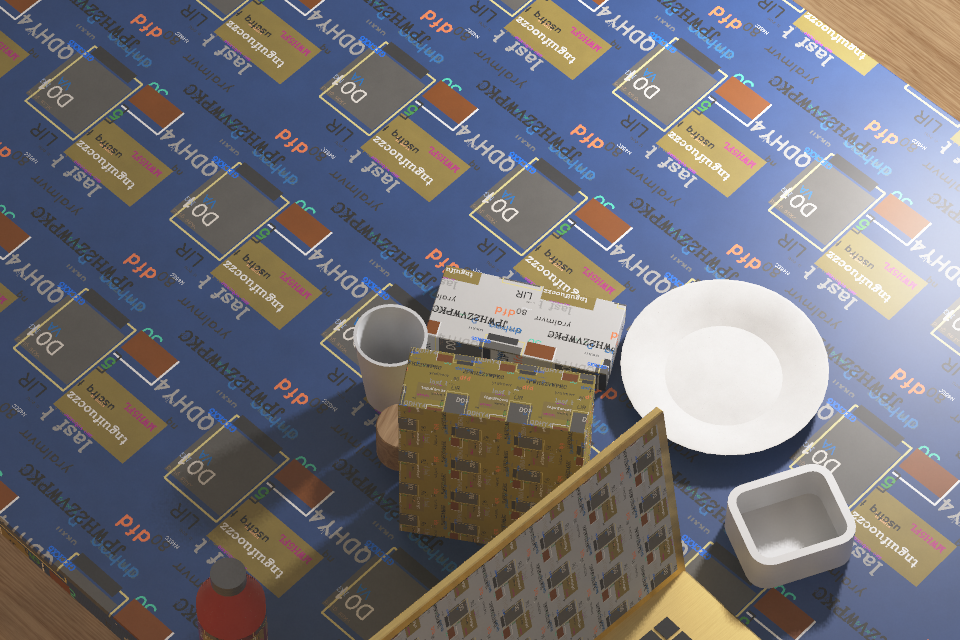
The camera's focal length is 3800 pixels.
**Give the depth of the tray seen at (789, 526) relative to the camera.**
The tray seen at (789, 526) sits 3.34 metres from the camera.

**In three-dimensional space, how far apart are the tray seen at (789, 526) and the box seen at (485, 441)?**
Going straight from the tray seen at (789, 526) to the box seen at (485, 441) covers 0.32 metres.

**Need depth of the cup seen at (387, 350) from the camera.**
The estimated depth of the cup seen at (387, 350) from the camera is 3.40 metres.

